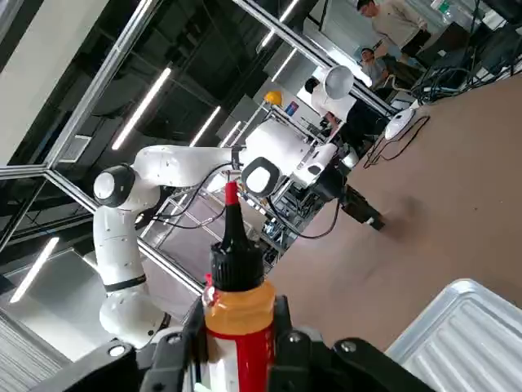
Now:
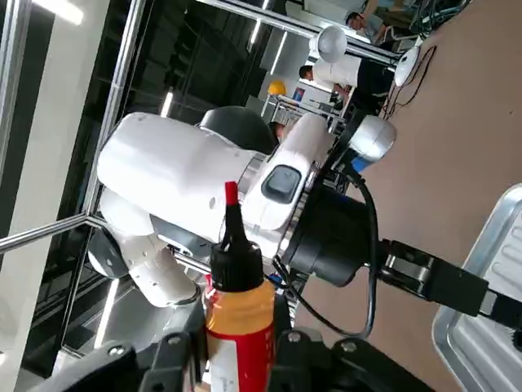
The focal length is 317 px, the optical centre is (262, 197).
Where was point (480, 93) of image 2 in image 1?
[456, 178]
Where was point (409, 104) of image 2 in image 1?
[392, 160]
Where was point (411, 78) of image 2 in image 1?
[400, 137]
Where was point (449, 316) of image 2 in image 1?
hidden
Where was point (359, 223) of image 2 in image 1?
moved
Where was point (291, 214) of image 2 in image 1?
moved
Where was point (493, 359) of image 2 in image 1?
out of view
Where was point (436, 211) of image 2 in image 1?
[390, 272]
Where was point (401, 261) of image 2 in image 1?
moved
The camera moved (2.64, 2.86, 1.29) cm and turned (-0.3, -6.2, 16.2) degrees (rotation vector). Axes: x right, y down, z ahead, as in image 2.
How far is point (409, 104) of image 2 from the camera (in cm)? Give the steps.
In image 1: (392, 160)
Lens distortion: small
With the camera's turn undone = (392, 160) rotated by (0.3, 6.2, -16.2) degrees = (417, 115)
Shift in y = 115 - 104 = 11 px
Pixels from centre = 115 - 197 = -82 px
Depth = (focal length * move down - pixels from centre * move ahead) / shift = (317 * 2.86 - (-82) * 1.29) / 11 = (906.62 - (-105.78)) / 11 = 1012.4 / 11 = 92.0 cm
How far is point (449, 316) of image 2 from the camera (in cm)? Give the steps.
In image 1: hidden, so can't triangulate
Estimated depth: about 35.3 cm
